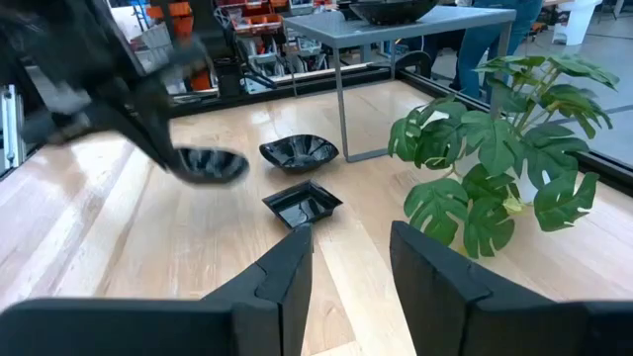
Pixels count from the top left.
The true width of the glossy black plate located at 300,152 is 8 cm.
Depth comparison of the glossy black plate located at 300,152 and the small square black plate located at 304,203: the farther is the glossy black plate.
The estimated width of the small square black plate located at 304,203 is 6 cm.
